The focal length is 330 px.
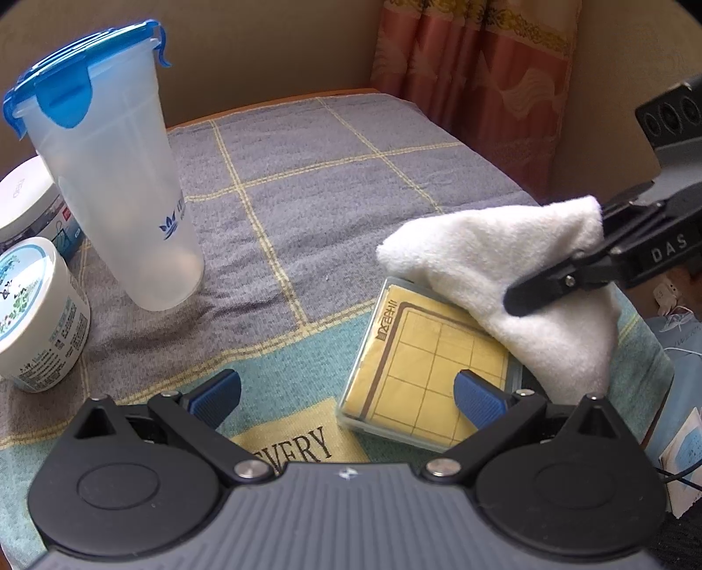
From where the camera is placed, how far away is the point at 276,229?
0.795 feet

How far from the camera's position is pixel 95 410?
73mm

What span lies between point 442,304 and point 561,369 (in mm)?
80

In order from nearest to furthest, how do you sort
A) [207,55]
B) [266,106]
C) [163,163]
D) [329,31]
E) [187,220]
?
[163,163] → [187,220] → [266,106] → [207,55] → [329,31]

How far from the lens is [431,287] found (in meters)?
0.190

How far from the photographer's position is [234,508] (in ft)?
0.147

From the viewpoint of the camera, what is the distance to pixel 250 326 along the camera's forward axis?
195 mm

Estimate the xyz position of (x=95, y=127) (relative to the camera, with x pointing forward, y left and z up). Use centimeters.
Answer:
(8.9, 10.1, 6.7)

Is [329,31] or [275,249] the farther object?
[329,31]

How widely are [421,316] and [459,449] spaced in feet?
0.385

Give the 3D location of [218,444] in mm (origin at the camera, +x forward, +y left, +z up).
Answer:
(69, 31, -36)

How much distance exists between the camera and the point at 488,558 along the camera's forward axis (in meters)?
0.033

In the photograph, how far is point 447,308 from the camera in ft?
0.608

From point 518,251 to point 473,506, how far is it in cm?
14.8

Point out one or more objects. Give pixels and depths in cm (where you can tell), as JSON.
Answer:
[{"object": "flat clear box", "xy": [413, 373]}, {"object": "towel-covered table", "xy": [307, 184], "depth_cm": 28.2}, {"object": "white fluffy cloth", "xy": [496, 272], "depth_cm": 16.9}, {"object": "blue clip lid", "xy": [72, 84]}]

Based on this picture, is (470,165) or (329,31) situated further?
(329,31)

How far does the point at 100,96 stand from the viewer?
81 mm

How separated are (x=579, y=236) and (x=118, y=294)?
0.978 feet
